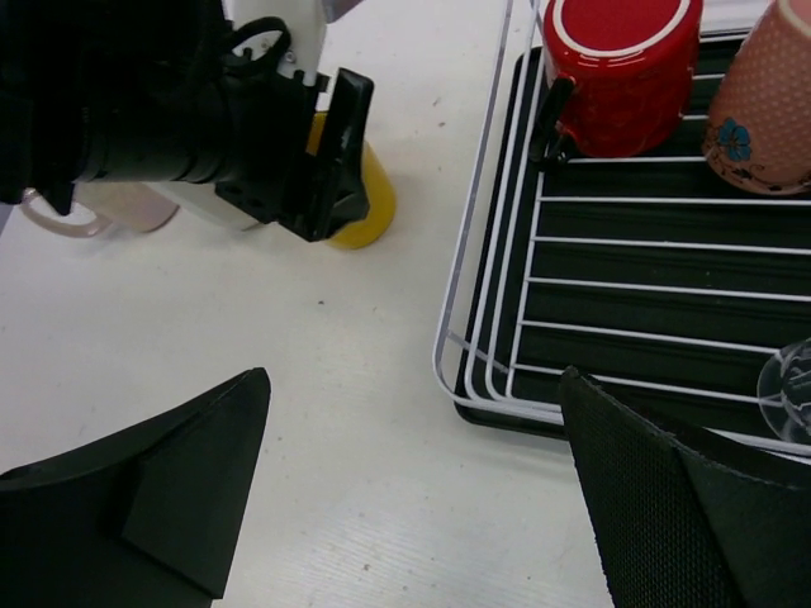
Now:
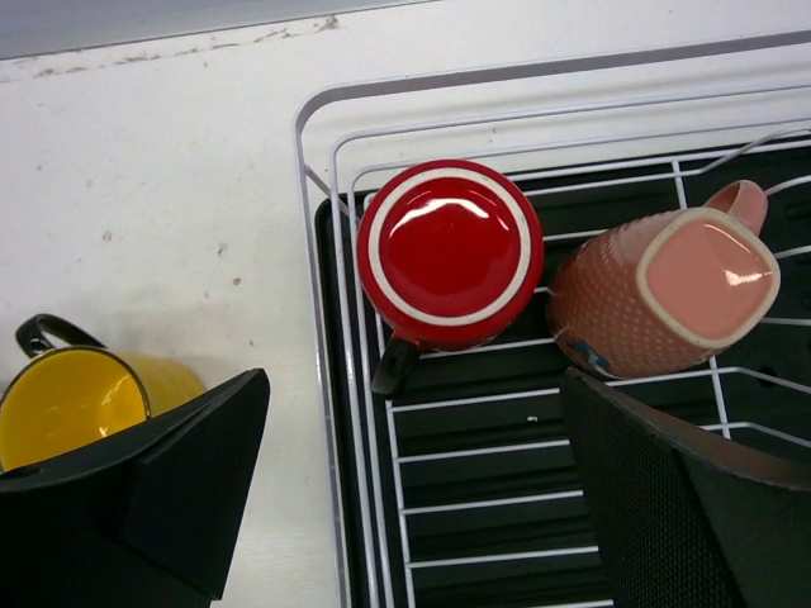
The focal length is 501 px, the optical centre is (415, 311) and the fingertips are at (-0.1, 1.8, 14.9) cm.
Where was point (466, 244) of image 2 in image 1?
out of view
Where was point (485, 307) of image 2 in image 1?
[645, 40]
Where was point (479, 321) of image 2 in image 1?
[634, 52]
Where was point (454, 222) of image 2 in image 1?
out of view
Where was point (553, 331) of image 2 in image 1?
[704, 146]
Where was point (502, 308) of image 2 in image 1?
[659, 41]
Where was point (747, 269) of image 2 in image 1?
out of view
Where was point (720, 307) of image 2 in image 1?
out of view
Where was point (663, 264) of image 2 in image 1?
out of view
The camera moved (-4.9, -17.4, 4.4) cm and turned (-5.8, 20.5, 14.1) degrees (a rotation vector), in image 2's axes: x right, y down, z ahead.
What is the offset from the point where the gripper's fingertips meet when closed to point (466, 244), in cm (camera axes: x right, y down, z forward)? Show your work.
In image 1: out of view, so can't triangulate
Depth by eye ≈ 21.6 cm
Right of the camera = (x - centre x) × depth / focal length = (466 - 415) × 21.6 / 501 = 2.2 cm
Down from the camera = (y - centre y) × depth / focal length = (244 - 311) × 21.6 / 501 = -2.9 cm
From the fingertips = (right, down, depth) - fingertips = (2.2, -2.9, 21.6) - (-0.1, 1.8, 14.9) = (2.3, -4.7, 6.7) cm
Between the fingers? no
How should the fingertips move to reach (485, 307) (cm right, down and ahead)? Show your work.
In image 1: (645, 40)
Lens distortion: small
Corrected for the turn = (645, 40) rotated by (5.8, -20.5, -14.1) degrees = (385, -34)
Disparity in y = -34 - 307 = -341 px
Pixels from centre = -34 - 311 = -345 px
Depth = (focal length × move down - pixels from centre × move ahead) / disparity = (501 × (-17.4) - (-345) × 4.4) / (-341) = (-8717.4 - (-1518)) / (-341) = -7199.4 / (-341) = 21.1 cm
Right of the camera = (x - centre x) × depth / focal length = (485 - 415) × 21.1 / 501 = 2.9 cm
Down from the camera = (y - centre y) × depth / focal length = (307 - 311) × 21.1 / 501 = -0.2 cm
From the fingertips = (right, down, depth) - fingertips = (2.9, -0.2, 21.1) - (-0.1, 1.8, 14.9) = (3.0, -2.0, 6.2) cm
Between the fingers? no
